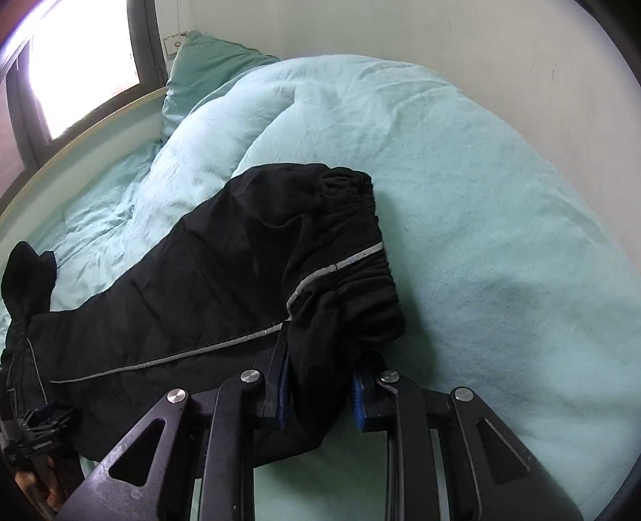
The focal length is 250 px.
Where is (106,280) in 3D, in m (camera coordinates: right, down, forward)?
(-0.330, 0.022, 0.278)

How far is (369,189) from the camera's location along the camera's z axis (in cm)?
10.3

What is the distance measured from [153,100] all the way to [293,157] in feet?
2.553

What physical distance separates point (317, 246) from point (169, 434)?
81mm

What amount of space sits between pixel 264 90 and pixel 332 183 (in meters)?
0.168

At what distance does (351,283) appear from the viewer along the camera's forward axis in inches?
3.45

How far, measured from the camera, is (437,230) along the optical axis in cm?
9.2

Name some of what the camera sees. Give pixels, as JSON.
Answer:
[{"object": "bed", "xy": [501, 241]}]

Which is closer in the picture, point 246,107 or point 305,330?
point 305,330

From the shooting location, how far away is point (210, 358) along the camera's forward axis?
11.3 centimetres

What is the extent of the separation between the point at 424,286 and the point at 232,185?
0.110 meters

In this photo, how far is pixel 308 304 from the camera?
89 mm

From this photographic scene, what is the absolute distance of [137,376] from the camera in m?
0.124

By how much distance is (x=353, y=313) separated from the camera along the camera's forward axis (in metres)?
0.084

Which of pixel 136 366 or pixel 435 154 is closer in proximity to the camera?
pixel 435 154

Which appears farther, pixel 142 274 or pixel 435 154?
pixel 142 274

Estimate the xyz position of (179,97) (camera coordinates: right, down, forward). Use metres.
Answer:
(-0.353, -0.425, 0.440)

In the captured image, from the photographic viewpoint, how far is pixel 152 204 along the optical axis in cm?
25.6
